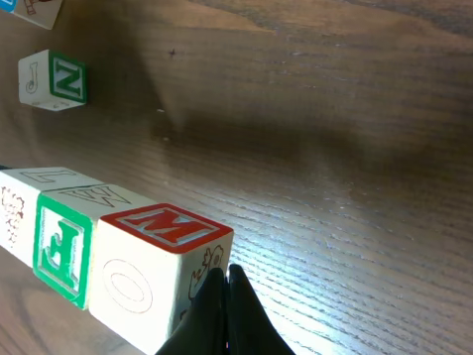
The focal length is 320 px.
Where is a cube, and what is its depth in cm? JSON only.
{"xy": [54, 91], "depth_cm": 20.1}
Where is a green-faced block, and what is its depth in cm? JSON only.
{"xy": [62, 225], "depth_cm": 10.3}
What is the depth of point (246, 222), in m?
0.172
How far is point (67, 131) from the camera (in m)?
0.231
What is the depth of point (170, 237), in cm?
9.2
